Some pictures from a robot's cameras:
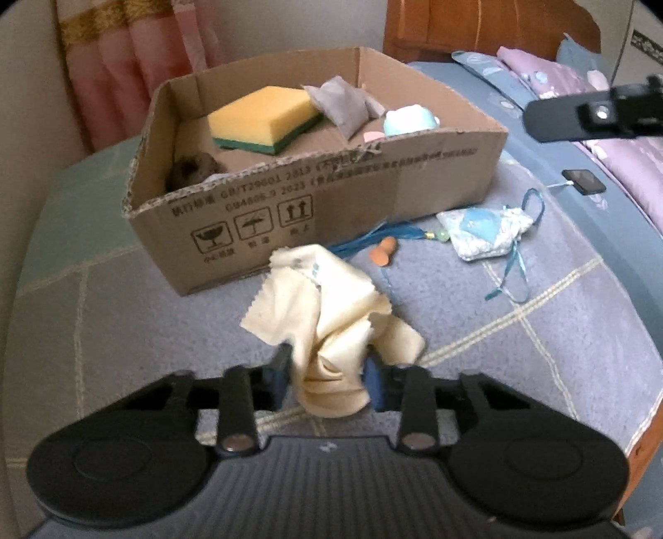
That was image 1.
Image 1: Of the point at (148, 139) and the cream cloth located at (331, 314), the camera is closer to the cream cloth located at (331, 314).
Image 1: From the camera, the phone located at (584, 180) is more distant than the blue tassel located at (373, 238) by 0.29 meters.
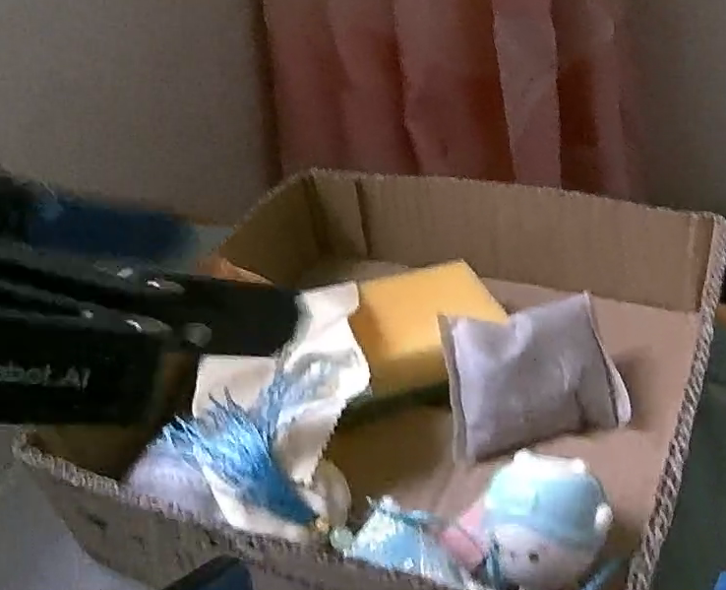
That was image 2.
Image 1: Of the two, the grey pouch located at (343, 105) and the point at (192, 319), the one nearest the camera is the point at (192, 319).
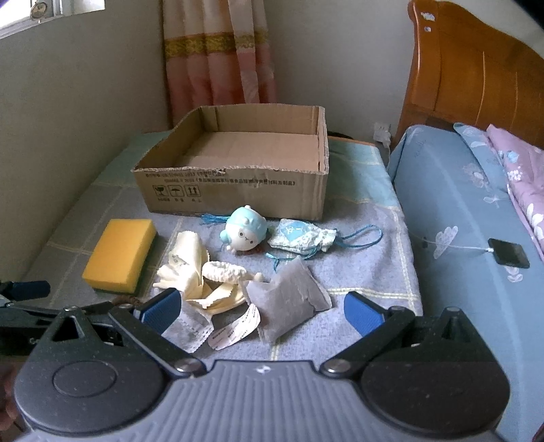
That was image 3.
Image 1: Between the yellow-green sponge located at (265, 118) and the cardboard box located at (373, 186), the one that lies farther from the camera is the yellow-green sponge.
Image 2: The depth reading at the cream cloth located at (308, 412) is 0.29 meters.
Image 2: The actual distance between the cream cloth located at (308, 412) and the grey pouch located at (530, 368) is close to 0.10 meters.
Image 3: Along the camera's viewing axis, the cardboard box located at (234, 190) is 0.30 meters out.
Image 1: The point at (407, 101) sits 0.28 meters from the camera.
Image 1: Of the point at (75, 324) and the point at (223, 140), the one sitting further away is the point at (223, 140).
